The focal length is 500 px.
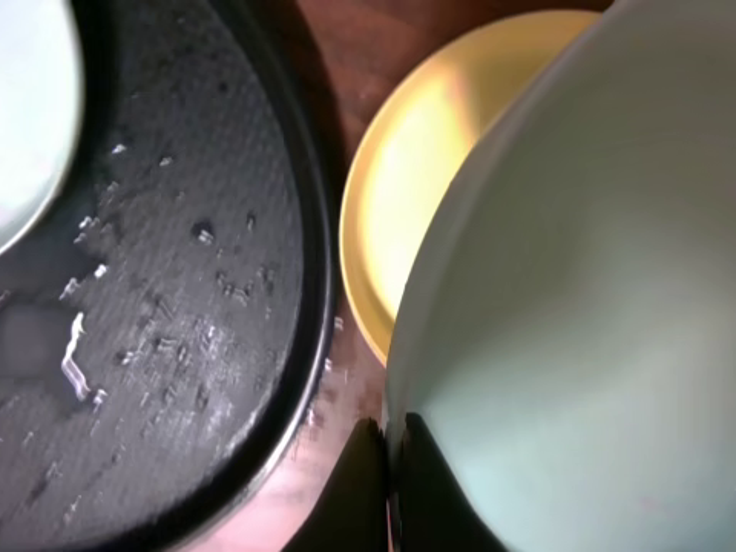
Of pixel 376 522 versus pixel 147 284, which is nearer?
pixel 376 522

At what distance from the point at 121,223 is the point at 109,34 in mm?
78

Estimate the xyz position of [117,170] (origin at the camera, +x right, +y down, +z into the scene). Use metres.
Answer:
(-0.109, -0.046, 0.216)

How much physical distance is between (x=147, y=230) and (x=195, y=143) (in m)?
0.045

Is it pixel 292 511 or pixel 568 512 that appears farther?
pixel 292 511

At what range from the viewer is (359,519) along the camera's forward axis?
0.060 meters

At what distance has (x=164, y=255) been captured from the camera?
0.746 feet

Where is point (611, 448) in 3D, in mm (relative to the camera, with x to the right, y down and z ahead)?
(68, 49, 138)

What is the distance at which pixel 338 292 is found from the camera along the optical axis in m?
0.235

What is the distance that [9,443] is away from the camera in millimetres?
247

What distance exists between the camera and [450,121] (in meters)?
0.211

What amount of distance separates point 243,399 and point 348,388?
0.171 feet

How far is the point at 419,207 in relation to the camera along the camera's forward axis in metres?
0.223

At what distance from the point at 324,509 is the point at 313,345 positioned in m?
0.179

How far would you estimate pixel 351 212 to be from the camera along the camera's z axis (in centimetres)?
21.2

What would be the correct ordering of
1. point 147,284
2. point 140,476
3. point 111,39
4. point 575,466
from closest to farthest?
1. point 575,466
2. point 111,39
3. point 147,284
4. point 140,476

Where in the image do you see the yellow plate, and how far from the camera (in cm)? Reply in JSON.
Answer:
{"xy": [430, 183], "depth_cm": 22.0}

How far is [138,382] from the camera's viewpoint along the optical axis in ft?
0.795
